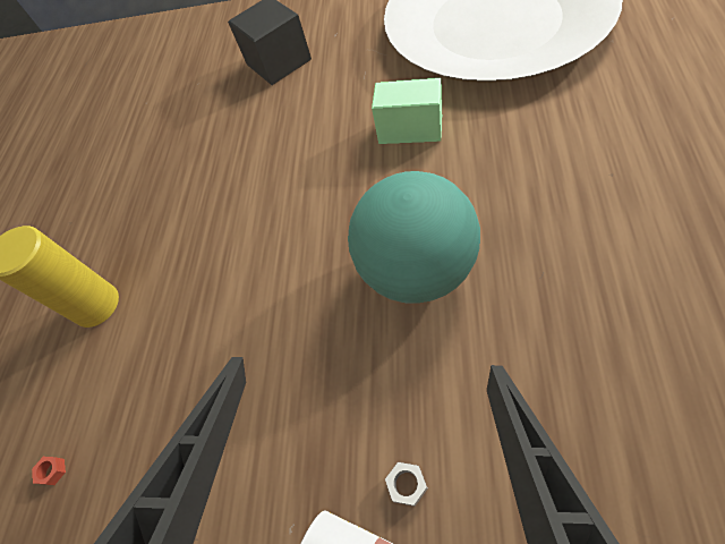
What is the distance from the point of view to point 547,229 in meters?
0.268

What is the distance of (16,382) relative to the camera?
11.00 inches

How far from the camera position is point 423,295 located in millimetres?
224

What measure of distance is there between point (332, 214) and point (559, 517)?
0.774 ft

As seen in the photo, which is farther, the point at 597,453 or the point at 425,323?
the point at 425,323

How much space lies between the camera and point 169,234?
316 millimetres

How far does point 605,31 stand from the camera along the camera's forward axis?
12.40 inches

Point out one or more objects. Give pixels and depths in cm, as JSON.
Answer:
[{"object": "cylinder", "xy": [54, 277], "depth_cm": 24.9}, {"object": "cube", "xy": [271, 40], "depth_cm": 34.8}, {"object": "plate", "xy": [497, 34], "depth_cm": 35.2}, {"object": "nut", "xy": [393, 478], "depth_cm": 21.0}, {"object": "block", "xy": [408, 111], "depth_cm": 29.5}, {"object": "ball", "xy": [414, 237], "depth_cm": 20.8}]

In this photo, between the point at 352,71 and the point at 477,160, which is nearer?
the point at 477,160

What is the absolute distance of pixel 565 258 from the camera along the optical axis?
0.257 m

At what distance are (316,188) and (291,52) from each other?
128 mm

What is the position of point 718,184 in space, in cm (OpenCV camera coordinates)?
(19.9, -4.9, 26.3)

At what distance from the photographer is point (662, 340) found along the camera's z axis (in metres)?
0.227

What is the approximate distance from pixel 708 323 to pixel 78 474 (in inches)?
12.78

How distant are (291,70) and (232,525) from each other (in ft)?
1.047

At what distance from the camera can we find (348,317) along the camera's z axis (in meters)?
0.262

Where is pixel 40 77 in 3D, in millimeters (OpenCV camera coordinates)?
(-301, -181, 441)

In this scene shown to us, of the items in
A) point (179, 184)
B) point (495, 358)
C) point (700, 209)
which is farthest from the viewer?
point (179, 184)
